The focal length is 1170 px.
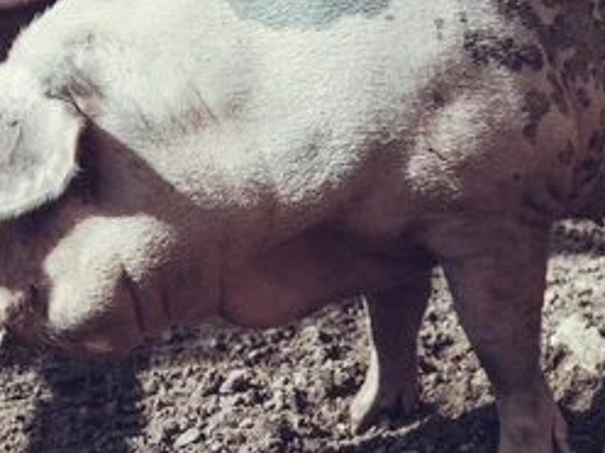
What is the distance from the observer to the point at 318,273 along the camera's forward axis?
114 inches

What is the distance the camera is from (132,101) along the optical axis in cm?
258

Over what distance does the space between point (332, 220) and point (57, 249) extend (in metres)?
0.62

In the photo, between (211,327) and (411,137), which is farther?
(211,327)

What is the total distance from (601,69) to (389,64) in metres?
0.55

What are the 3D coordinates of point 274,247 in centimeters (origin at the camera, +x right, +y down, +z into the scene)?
(-7, 5, 278)

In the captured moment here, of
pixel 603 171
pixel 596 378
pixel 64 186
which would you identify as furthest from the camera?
pixel 596 378

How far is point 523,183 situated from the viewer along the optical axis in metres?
2.67

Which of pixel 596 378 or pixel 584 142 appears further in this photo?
pixel 596 378

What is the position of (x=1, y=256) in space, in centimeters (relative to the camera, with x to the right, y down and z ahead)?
(-67, 7, 264)

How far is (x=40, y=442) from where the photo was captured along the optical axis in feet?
10.9

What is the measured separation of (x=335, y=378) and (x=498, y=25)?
146cm

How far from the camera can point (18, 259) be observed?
263 cm

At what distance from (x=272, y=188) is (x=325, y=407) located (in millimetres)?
1128

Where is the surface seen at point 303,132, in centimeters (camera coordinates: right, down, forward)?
(0, -21, 254)

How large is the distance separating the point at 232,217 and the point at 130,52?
436mm

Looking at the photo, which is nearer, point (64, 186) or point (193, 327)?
point (64, 186)

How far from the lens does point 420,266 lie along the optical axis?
2.95 meters

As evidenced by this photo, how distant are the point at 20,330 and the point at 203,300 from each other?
0.41m

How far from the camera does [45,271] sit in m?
2.62

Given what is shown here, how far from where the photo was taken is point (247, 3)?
2.61 m

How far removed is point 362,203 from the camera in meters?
2.65

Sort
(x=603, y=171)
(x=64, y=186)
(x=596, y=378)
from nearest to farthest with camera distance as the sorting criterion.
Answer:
(x=64, y=186) → (x=603, y=171) → (x=596, y=378)
